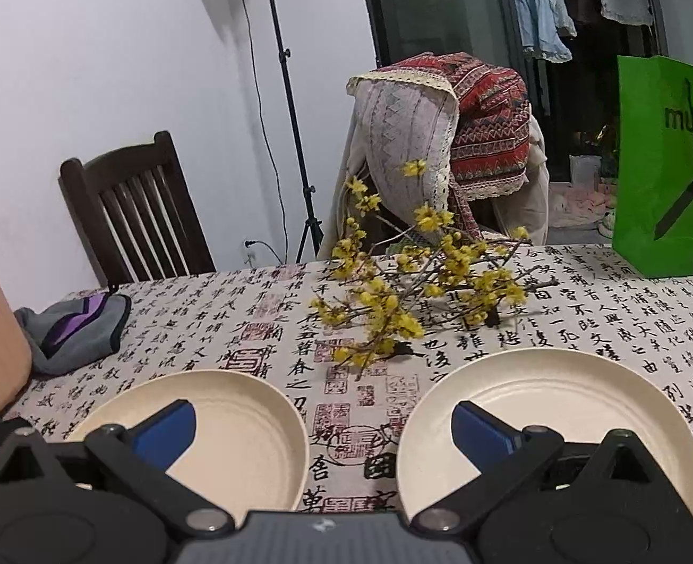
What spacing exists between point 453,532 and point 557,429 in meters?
0.229

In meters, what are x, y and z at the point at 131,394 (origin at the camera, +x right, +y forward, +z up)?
(-0.179, 0.286, -0.092)

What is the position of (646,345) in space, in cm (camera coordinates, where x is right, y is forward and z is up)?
(28.7, 29.2, -5.3)

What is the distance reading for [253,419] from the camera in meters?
0.280

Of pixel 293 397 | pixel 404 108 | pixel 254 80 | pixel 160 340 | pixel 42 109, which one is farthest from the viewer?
pixel 254 80

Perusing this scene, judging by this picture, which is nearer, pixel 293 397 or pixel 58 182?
pixel 293 397

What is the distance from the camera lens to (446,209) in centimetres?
77.6

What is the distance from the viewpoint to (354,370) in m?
0.331

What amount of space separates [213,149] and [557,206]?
263.7 centimetres

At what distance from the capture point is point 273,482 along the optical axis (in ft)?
0.756

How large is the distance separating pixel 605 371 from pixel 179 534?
0.971 feet

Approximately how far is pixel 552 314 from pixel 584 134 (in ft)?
11.883

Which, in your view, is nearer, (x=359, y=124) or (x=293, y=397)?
(x=293, y=397)

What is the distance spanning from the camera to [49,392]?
0.339 metres

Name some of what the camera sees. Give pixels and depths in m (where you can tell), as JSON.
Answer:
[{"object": "yellow-flowered branch", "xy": [420, 294]}, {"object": "green bag", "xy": [672, 166]}, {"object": "calligraphy-printed tablecloth", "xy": [643, 310], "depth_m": 0.342}]

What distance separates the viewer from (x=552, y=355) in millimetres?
269

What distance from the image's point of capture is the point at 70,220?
630 mm

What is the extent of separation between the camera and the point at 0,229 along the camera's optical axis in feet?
1.492
